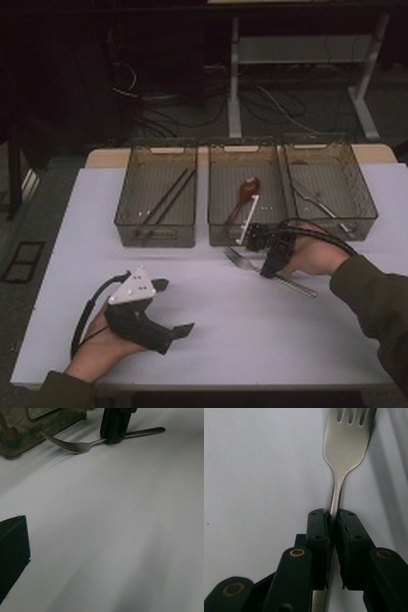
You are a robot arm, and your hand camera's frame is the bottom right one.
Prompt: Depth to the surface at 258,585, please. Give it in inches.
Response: The camera is 2.4 inches from the surface at 258,585.

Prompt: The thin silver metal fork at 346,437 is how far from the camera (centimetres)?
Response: It's about 9.9 centimetres away.

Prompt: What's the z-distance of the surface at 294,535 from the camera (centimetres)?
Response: Close to 10.9 centimetres.

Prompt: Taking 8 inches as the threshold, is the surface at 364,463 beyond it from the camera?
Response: No

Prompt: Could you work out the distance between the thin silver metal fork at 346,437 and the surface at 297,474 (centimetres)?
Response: Straight line: 3.4 centimetres.

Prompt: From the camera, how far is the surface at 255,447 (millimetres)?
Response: Close to 103 millimetres.

